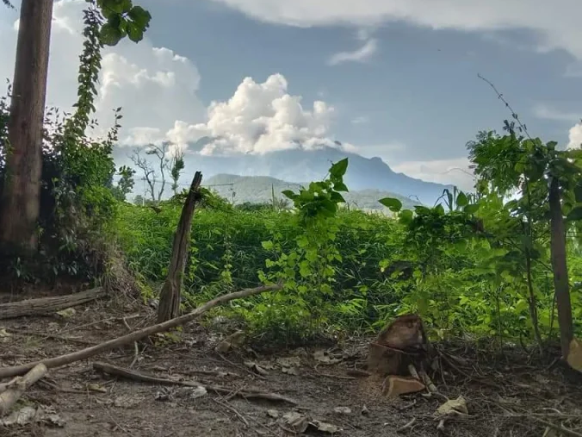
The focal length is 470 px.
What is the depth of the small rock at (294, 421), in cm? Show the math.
Edge pixels: (280, 422), (309, 422)
Physical size: about 10.8 cm
Size in the image = 309 - 280 = 29 px
Depth = focal length * physical size / size in the image = 470 * 10.8 / 29 = 175.0 cm
